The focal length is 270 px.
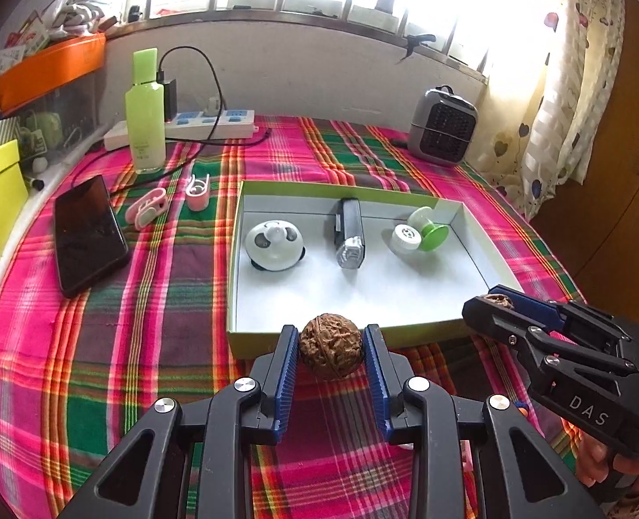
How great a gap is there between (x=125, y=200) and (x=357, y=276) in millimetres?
257

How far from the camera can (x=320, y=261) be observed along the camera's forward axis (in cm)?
22.1

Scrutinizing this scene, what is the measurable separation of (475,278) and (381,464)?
0.662 ft

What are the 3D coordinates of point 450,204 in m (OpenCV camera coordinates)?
(0.148, -0.063, 0.275)

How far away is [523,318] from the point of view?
0.361 feet

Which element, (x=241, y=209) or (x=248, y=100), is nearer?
(x=241, y=209)

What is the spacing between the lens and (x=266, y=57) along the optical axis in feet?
1.42

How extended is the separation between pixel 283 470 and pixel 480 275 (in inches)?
9.90

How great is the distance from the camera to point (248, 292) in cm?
18.8

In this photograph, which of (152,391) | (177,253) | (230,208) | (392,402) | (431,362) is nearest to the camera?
(392,402)

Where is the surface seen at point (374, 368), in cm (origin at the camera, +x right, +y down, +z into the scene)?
(1.9, 3.9, 8.9)

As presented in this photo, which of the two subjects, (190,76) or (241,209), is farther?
(190,76)

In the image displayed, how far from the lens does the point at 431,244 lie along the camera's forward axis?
24.7 cm

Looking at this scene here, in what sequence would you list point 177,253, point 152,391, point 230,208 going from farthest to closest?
point 230,208, point 177,253, point 152,391

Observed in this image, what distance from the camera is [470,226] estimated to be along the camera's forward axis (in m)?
0.26

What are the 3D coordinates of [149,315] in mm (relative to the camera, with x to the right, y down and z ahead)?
(-119, 38, 159)

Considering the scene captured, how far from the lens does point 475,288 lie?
232 millimetres

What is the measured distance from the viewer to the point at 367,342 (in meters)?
0.10

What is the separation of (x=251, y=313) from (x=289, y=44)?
0.54 m

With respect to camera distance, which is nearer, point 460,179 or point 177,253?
point 177,253

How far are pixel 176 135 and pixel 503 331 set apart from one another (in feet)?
1.44

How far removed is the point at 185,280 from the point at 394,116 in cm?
62.0

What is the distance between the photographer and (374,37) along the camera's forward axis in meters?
0.43
